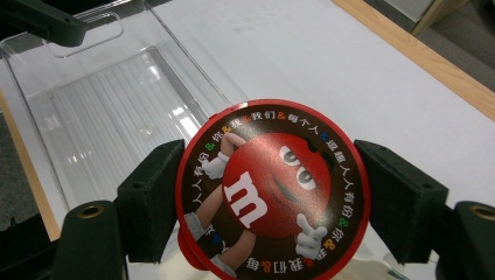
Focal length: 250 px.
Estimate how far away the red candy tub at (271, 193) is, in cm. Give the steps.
True span ≈ 5.6 cm
Edges: (176, 189), (368, 189)
Apparent span = 368 − 176 = 192 px
Distance from the camera = focal length × true span / apparent span = 250 × 5.6 / 192 = 7.3 cm
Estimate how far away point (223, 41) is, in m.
0.38
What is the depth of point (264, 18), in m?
0.41
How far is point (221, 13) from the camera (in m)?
0.41
